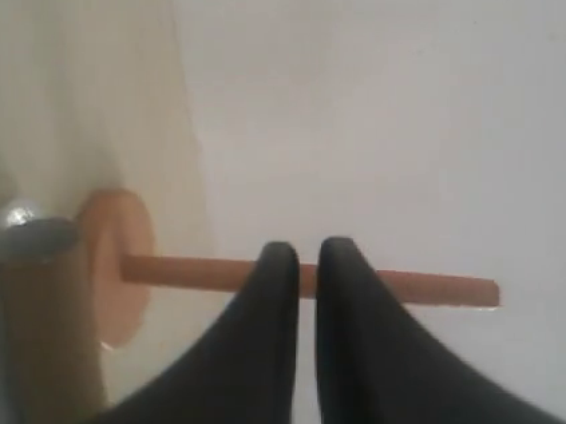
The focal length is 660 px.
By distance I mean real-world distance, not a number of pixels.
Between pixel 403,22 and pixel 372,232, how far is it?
Approximately 27.1 centimeters.
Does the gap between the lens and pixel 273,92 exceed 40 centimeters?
Yes.
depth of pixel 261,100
Approximately 71.0 centimeters.
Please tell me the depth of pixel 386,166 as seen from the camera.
Approximately 73.8 centimeters.
